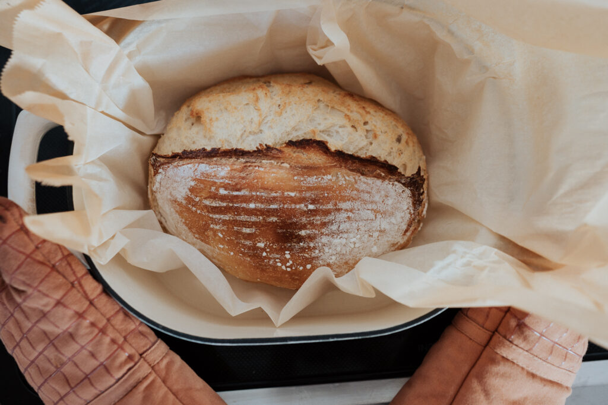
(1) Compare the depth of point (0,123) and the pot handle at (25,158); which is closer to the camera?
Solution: The pot handle at (25,158).
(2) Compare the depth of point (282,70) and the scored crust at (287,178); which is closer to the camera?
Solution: The scored crust at (287,178).
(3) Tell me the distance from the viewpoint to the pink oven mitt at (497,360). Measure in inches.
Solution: Approx. 16.1 in.
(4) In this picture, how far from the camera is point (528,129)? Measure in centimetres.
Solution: Approx. 39.6 cm.
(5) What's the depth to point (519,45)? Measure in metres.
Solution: Approx. 0.385 m.
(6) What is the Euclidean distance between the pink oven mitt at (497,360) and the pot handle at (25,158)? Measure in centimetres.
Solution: Approx. 39.9 cm.
